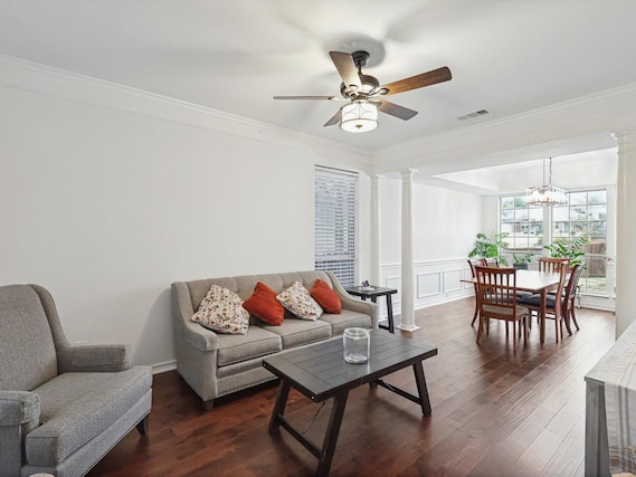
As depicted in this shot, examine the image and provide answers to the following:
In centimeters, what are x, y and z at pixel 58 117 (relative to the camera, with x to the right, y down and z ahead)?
(-214, -100, 272)

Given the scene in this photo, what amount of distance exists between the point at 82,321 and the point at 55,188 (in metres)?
1.13

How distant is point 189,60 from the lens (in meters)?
2.49

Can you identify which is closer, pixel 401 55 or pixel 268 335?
pixel 401 55

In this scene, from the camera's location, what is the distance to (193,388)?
8.92 ft

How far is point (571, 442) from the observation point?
215 centimetres

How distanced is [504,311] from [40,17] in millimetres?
4988

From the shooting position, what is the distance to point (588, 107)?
317 cm

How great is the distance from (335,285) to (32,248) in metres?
3.05

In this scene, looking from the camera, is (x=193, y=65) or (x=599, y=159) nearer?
(x=193, y=65)

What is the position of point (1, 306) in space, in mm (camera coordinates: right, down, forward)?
(-1888, 407, 1955)

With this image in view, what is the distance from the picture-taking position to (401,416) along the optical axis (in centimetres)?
246

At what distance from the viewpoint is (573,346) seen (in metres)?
4.01

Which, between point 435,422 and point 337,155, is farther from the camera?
point 337,155

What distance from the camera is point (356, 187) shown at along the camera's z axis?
5.03 m

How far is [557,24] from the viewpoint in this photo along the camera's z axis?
81.6 inches

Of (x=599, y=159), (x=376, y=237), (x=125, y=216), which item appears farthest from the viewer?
(x=599, y=159)

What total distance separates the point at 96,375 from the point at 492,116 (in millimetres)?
4209

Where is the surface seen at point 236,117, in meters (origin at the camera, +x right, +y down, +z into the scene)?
(-0.89, -1.32, 3.62)

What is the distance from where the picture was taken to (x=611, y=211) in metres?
5.95

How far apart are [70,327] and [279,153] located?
9.05 feet

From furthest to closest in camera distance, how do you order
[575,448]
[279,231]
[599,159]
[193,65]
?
[599,159] > [279,231] > [193,65] > [575,448]

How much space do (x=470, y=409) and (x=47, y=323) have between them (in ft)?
10.1
